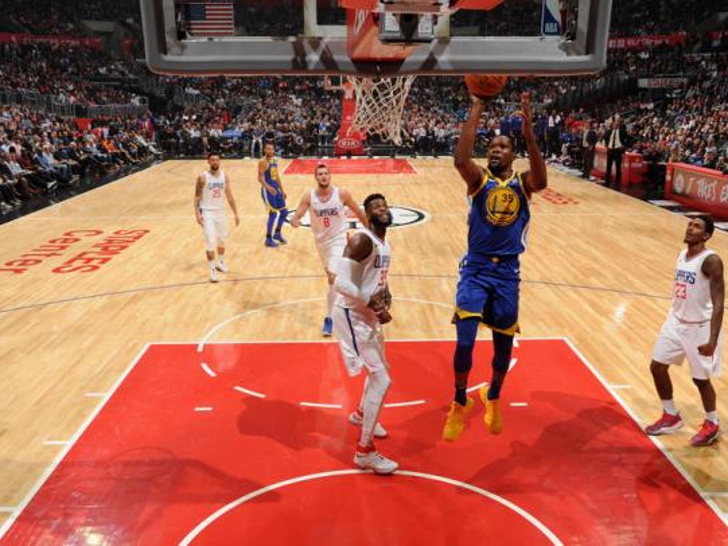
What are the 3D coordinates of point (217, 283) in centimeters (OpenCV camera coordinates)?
(-203, 14, 888)

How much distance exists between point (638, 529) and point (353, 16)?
3.47 meters

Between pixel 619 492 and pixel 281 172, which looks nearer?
pixel 619 492

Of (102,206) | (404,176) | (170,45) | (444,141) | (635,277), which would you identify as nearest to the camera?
(170,45)

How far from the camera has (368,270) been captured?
427 cm

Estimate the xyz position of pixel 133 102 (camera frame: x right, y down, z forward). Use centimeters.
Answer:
(-1074, -794, 2983)

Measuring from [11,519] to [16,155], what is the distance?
14.0 meters

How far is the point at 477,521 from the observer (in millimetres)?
3871

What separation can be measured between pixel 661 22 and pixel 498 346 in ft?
111

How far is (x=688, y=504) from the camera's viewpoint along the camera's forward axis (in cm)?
404

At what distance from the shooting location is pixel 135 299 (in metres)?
8.23

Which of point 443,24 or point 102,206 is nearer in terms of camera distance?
point 443,24

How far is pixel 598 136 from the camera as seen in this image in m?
19.6

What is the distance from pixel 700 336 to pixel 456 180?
47.0 ft

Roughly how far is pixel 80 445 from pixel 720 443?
4.73 meters

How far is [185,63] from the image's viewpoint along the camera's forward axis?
351 cm

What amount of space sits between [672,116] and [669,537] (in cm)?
2311

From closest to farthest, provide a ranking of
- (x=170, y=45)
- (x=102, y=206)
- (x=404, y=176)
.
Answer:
(x=170, y=45) < (x=102, y=206) < (x=404, y=176)

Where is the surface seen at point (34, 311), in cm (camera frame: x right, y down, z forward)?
(-402, 47, 778)

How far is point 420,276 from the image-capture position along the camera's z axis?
9.19m

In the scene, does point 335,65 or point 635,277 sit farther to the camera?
point 635,277

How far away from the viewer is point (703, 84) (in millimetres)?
26000

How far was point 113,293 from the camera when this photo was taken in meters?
8.46
